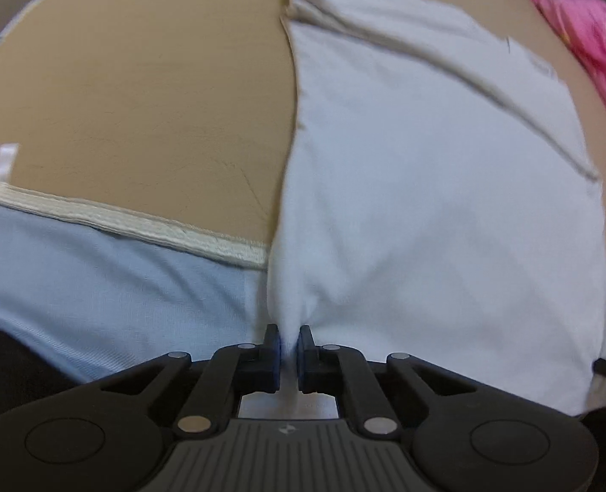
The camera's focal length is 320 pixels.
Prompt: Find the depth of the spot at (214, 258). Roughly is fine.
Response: 17 cm

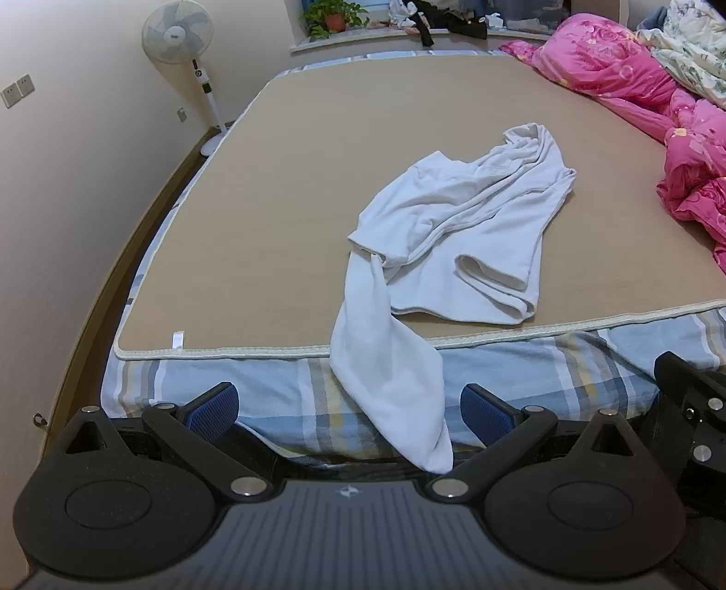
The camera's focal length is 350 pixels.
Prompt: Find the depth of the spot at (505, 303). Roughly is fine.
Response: 46 cm

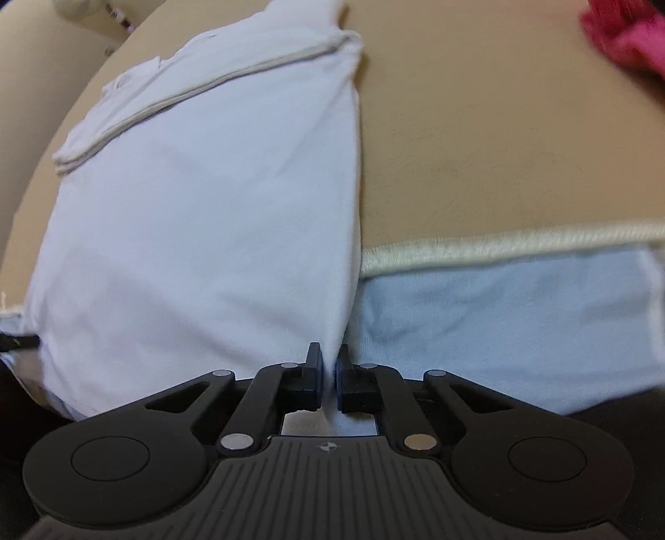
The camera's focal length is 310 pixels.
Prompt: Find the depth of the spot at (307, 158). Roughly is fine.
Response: 22 cm

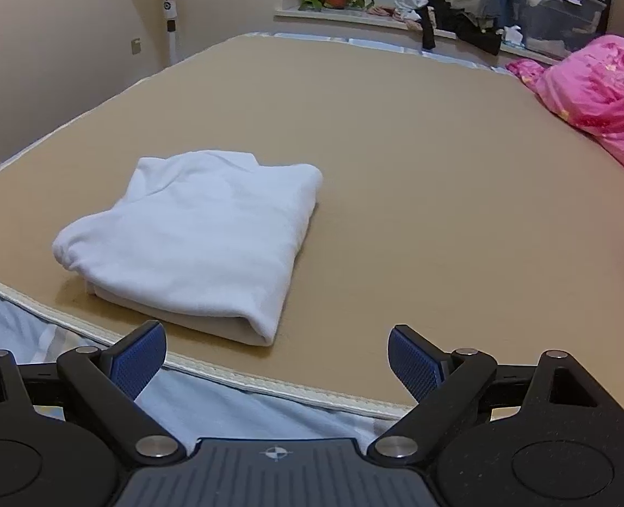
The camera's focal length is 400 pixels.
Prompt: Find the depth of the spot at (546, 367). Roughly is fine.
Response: 8 cm

